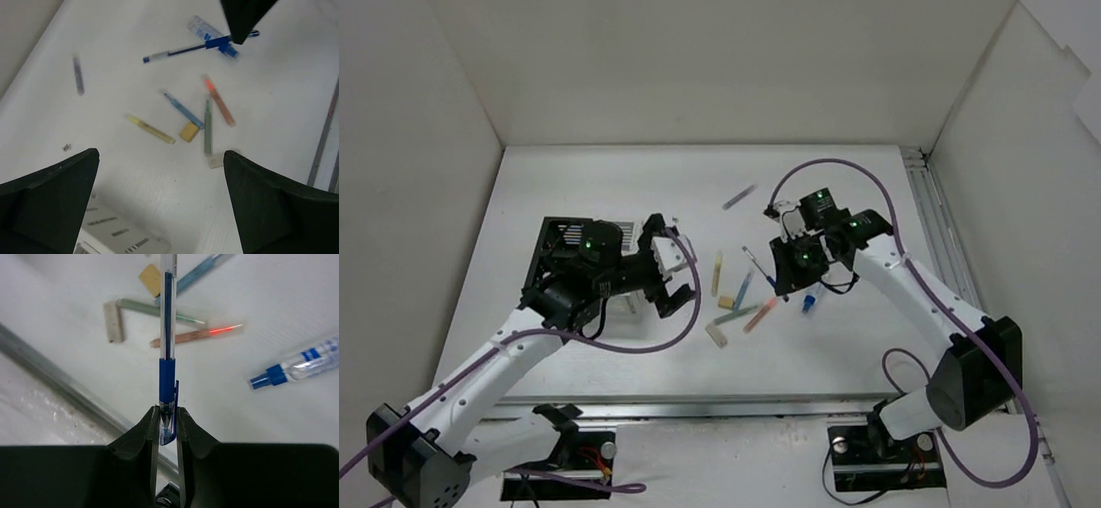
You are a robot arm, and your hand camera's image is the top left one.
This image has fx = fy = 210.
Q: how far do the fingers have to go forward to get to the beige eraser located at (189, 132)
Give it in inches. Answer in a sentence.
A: Only counting the approach direction, the beige eraser located at (189, 132) is forward of the fingertip plane by 6.0 inches.
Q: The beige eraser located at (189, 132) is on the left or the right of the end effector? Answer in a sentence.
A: Compared with the jaws, the beige eraser located at (189, 132) is off to the right.
